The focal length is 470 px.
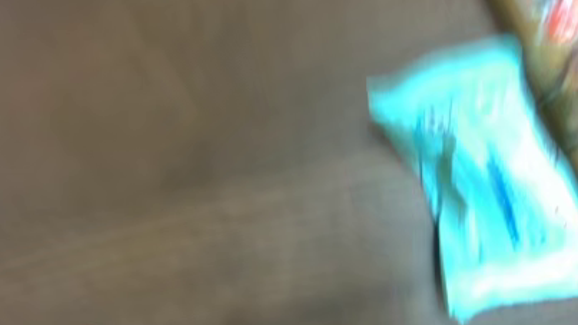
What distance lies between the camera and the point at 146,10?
0.315 metres

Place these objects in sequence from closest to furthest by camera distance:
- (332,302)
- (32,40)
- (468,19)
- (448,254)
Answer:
(448,254), (332,302), (468,19), (32,40)

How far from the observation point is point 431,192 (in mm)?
242

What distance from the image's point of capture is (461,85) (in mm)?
223

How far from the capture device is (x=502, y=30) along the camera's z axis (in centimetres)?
25.7

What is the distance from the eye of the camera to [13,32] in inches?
13.21

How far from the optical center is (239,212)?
267mm

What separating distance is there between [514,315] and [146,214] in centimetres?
21.0

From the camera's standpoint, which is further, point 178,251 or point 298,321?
point 178,251

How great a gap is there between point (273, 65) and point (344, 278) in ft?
0.433

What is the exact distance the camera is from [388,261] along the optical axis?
0.241 m

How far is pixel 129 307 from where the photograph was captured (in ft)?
0.883

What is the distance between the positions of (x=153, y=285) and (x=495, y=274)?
0.605ft

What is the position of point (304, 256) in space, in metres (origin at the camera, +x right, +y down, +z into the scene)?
(0.009, 0.052, 0.252)

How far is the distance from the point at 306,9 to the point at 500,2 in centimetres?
11.2

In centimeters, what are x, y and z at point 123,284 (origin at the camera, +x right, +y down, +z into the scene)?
(-9.3, 7.0, 27.3)

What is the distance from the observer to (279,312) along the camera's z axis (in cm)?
24.8

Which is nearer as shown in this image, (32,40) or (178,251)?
(178,251)

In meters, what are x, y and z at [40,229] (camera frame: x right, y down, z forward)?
(-0.147, 0.041, 0.294)

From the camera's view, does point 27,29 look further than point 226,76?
Yes

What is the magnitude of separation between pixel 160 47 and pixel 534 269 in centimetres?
25.1

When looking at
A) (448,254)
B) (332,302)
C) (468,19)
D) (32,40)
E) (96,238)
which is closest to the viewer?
(448,254)
